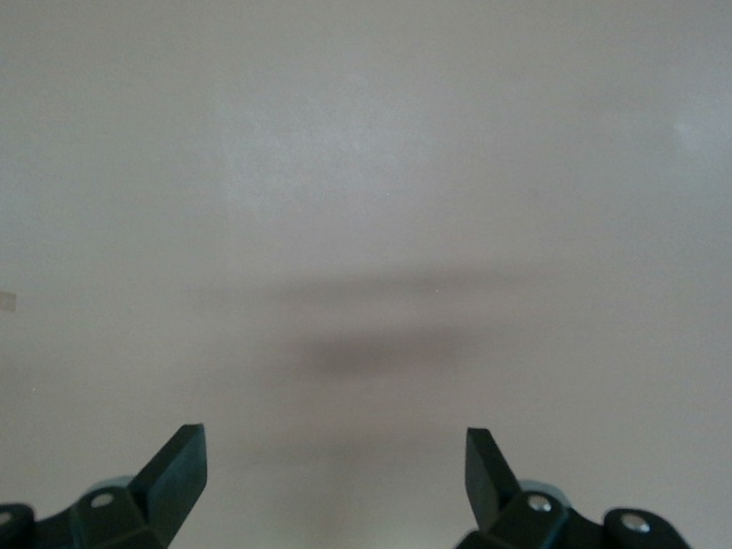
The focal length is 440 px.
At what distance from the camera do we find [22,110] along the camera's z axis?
0.499 metres

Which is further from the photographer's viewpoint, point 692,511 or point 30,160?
point 692,511

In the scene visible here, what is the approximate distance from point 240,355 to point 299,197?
0.209 m

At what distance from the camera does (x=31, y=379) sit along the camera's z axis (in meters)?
0.545

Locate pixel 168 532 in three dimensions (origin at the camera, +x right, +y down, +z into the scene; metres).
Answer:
(-0.055, 0.070, 0.120)

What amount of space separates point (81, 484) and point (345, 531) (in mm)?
350

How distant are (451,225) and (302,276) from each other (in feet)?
0.625

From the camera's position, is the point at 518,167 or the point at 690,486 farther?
the point at 690,486

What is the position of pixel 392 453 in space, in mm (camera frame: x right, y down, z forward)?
(31, 232, 578)

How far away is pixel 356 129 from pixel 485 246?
20.9 centimetres

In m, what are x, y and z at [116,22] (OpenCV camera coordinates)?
(-0.282, -0.284, 0.489)

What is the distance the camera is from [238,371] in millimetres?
554

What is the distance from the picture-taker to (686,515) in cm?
59.6

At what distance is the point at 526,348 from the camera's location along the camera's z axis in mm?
564

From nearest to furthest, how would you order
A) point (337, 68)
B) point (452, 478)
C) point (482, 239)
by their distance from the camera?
point (337, 68) < point (482, 239) < point (452, 478)

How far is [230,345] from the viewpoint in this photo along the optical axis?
1.801 feet

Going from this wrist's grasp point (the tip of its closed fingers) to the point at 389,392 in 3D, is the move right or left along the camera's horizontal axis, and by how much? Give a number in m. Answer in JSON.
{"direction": "right", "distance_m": 0.037}

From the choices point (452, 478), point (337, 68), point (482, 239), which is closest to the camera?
point (337, 68)

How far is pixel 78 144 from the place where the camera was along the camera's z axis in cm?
50.7

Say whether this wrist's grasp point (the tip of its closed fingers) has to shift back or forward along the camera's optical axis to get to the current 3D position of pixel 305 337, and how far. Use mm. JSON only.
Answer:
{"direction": "forward", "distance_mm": 387}

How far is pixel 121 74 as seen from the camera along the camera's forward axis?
1.633ft

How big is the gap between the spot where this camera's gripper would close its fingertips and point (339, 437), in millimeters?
436

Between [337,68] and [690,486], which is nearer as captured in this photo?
[337,68]

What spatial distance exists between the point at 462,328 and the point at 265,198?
0.289 meters

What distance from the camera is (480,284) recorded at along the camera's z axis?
0.549 m

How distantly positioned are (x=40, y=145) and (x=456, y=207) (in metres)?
0.491

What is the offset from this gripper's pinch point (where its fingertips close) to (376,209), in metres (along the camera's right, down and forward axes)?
(0.020, -0.139, 0.368)
